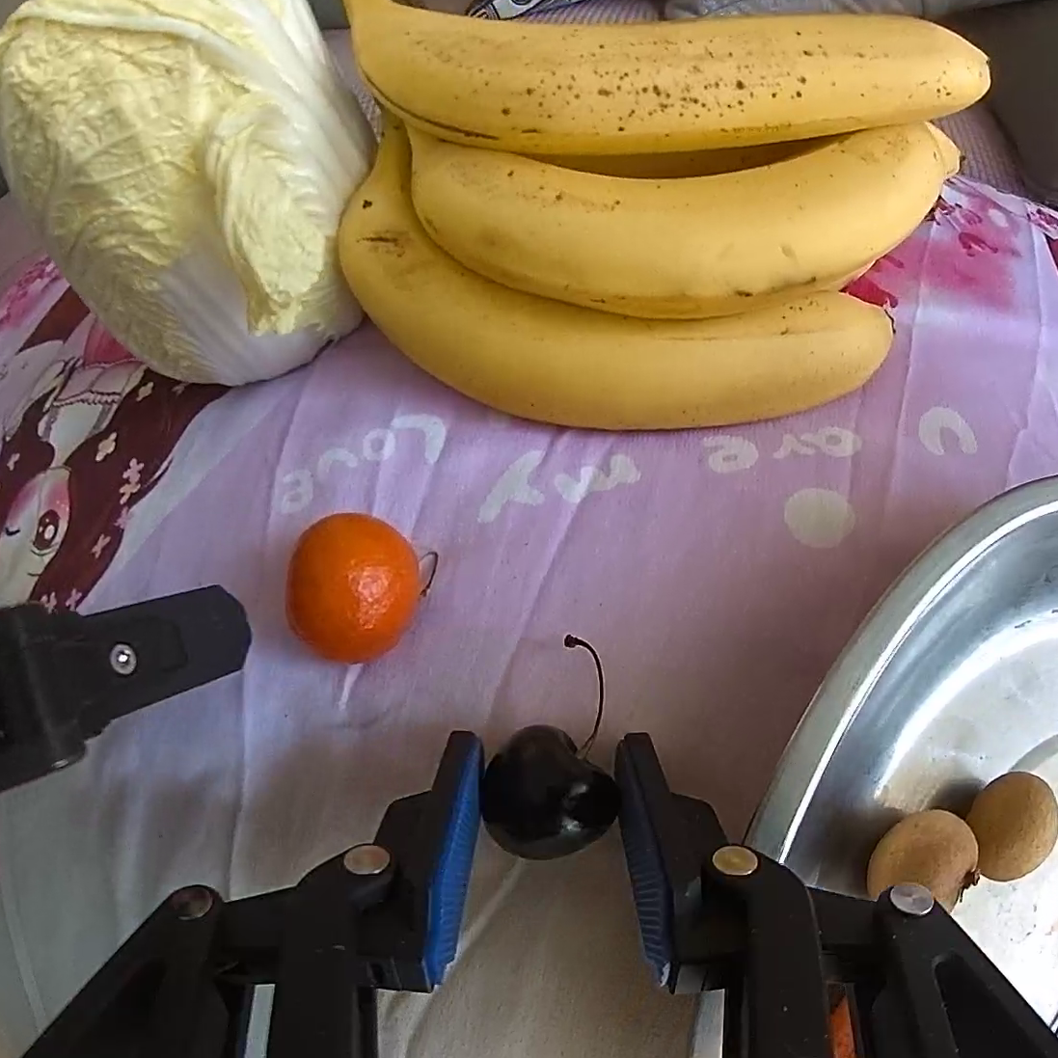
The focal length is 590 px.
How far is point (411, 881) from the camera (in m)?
0.077
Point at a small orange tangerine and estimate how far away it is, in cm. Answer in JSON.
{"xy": [354, 585], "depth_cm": 13.3}
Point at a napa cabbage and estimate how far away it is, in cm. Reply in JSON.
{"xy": [166, 154], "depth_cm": 8.7}
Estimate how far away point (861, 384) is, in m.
0.157
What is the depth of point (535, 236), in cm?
12.2
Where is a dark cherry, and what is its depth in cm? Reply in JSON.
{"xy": [549, 802], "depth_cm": 10.8}
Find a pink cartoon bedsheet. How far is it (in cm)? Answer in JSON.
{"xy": [629, 530], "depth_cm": 15.3}
